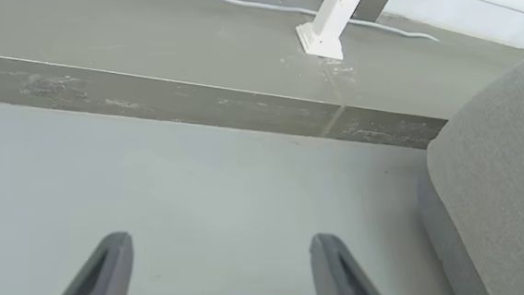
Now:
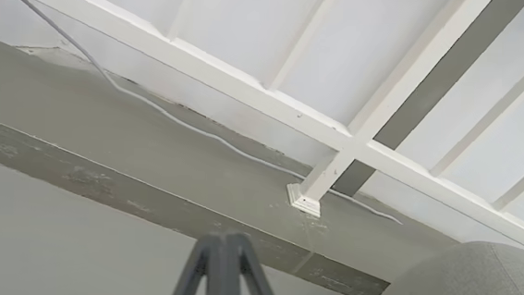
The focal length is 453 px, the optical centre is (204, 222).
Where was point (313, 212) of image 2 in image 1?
[334, 54]
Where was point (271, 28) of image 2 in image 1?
out of view
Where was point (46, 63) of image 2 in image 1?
out of view
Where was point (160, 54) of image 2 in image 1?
out of view
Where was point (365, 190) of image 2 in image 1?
[389, 8]
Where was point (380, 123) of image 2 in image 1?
out of view
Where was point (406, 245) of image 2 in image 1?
[449, 66]
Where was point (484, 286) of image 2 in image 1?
out of view
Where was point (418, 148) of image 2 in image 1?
out of view
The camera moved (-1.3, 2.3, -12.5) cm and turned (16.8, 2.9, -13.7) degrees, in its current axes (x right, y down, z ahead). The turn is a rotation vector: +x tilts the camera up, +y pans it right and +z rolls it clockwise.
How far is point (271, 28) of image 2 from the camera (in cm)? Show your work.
Match in image 1: out of view, so can't triangulate
Depth ≈ 96.8 cm
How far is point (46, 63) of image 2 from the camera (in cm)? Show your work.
Match in image 1: out of view, so can't triangulate
Depth ≈ 86.8 cm
